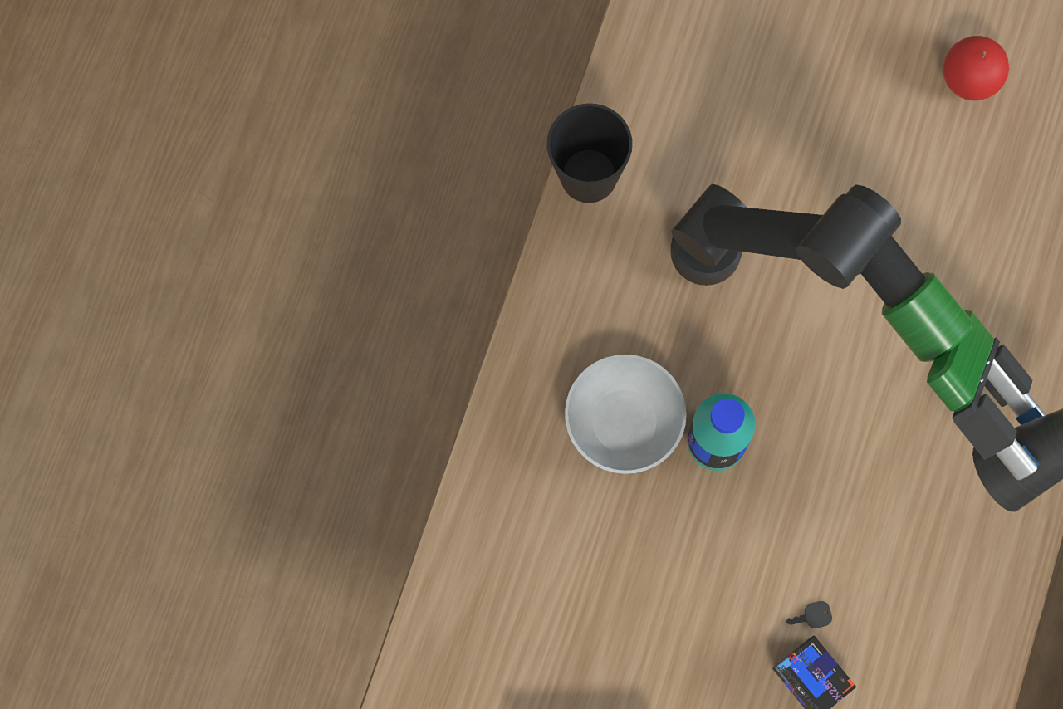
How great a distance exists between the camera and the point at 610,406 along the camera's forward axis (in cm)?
180.1

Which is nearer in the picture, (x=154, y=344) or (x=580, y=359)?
(x=580, y=359)

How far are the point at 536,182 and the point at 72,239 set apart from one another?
0.642m

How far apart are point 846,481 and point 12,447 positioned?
1.210 m

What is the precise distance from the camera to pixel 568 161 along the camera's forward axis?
1859mm

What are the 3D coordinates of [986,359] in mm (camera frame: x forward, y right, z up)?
(1621, 401, -4)

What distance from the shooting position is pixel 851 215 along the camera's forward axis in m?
1.508

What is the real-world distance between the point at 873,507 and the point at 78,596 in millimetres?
1138

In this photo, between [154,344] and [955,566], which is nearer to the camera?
[955,566]

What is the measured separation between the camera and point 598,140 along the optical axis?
1.838 m

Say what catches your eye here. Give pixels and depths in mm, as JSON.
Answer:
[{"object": "box", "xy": [814, 676], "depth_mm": 1698}, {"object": "cup", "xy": [589, 150], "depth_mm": 1861}]

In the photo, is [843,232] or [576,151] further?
[576,151]

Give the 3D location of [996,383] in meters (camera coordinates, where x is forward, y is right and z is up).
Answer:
(1.653, 0.417, -0.026)

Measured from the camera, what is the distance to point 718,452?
66.71 inches

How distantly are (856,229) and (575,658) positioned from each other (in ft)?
1.686

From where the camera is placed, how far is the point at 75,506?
8.019 feet

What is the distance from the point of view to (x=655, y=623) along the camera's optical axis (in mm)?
1757

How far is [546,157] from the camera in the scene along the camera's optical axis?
2.538 meters
